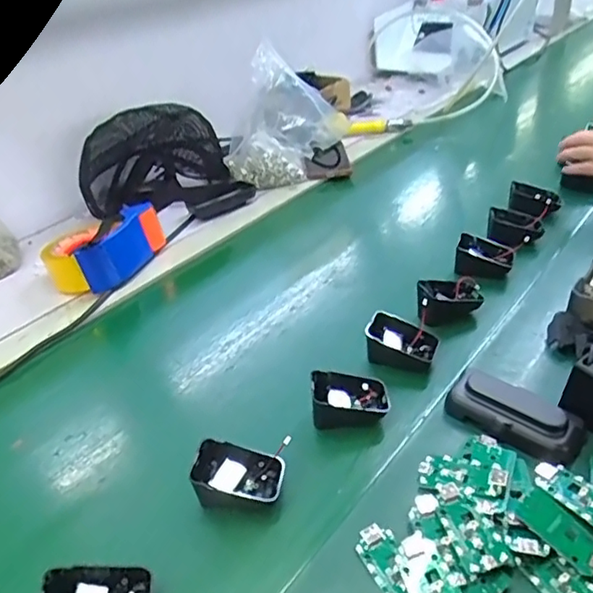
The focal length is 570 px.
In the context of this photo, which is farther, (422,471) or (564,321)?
(564,321)

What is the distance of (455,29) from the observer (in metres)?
1.236

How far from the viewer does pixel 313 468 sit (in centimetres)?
48.6

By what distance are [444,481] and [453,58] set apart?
1.151 meters

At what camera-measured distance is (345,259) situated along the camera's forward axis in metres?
0.750

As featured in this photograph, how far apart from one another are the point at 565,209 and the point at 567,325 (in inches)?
12.23

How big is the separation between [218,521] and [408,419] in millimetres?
190

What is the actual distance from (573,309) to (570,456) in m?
0.176

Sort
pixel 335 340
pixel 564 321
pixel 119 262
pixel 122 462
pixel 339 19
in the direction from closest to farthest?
1. pixel 122 462
2. pixel 564 321
3. pixel 335 340
4. pixel 119 262
5. pixel 339 19

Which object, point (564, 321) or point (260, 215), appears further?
point (260, 215)

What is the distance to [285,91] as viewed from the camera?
0.895m

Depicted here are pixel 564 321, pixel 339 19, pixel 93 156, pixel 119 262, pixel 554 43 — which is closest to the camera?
pixel 564 321

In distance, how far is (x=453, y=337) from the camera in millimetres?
607

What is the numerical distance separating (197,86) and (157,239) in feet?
1.656

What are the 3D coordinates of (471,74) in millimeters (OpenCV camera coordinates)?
(390, -494, 1266)

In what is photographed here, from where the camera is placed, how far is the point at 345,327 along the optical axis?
646mm

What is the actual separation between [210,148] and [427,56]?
762 mm

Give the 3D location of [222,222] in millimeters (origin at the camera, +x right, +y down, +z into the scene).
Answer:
(-117, -117, 902)

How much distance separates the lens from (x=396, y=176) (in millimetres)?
1102

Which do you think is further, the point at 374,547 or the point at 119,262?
the point at 119,262

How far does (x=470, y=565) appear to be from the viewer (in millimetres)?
377

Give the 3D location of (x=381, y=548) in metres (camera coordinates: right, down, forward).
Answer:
(0.059, 0.176, 0.398)

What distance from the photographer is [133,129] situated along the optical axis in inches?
35.19
